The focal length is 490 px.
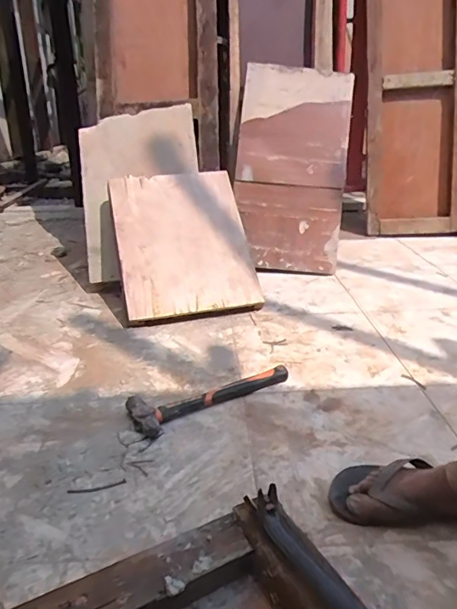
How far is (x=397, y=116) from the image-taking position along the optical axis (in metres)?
2.099

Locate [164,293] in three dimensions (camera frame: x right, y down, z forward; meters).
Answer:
(-0.181, -0.032, 1.368)

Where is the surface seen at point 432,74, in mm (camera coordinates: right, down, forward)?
(899, -1013, 2098)

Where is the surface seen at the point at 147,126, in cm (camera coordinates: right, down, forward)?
(-26.6, -58.5, 156.6)

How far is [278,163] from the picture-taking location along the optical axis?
5.747 ft

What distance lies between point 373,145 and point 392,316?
3.393 ft

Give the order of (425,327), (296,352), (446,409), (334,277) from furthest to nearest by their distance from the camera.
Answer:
(334,277), (425,327), (296,352), (446,409)

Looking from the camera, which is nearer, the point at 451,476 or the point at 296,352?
the point at 451,476

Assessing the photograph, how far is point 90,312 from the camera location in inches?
55.63

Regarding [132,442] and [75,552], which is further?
[132,442]

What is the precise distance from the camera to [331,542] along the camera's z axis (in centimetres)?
73.9

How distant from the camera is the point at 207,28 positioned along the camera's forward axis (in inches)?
65.52

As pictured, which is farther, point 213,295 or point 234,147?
point 234,147

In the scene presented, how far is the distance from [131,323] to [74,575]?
0.754 m

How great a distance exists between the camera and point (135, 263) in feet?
4.507

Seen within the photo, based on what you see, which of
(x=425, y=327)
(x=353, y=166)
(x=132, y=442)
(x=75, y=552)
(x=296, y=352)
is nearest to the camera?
(x=75, y=552)

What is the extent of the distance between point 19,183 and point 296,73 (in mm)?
1510

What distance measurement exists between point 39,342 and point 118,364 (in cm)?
24.3

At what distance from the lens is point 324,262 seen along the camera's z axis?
1752mm

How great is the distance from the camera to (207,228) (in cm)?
150.4

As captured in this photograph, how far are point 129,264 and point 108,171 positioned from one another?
364 mm

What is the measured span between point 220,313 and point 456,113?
1.516 metres

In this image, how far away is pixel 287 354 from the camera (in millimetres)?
1230
